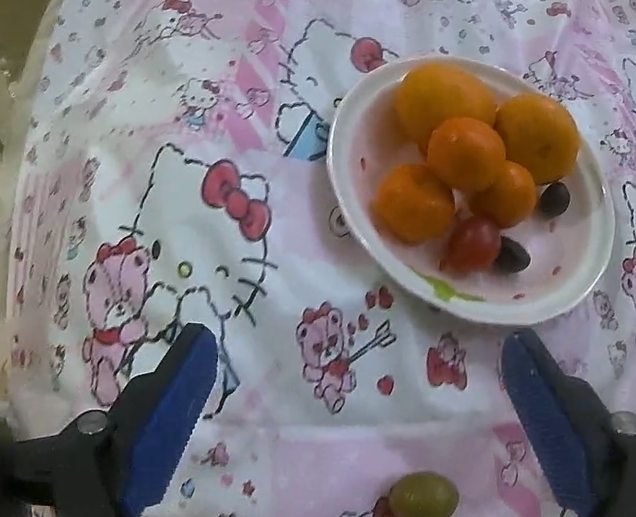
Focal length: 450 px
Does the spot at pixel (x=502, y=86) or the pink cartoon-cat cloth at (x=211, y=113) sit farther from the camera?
Farther: the spot at pixel (x=502, y=86)
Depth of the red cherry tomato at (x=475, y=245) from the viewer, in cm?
About 23.9 centimeters.
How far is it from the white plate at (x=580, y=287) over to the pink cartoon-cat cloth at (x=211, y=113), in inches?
About 9.5 inches, straight-line.
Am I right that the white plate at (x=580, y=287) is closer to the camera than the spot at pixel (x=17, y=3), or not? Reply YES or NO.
YES
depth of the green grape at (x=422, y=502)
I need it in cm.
The depth is 17.9 centimeters.
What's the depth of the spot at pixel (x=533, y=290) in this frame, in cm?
Around 24.4 centimeters.
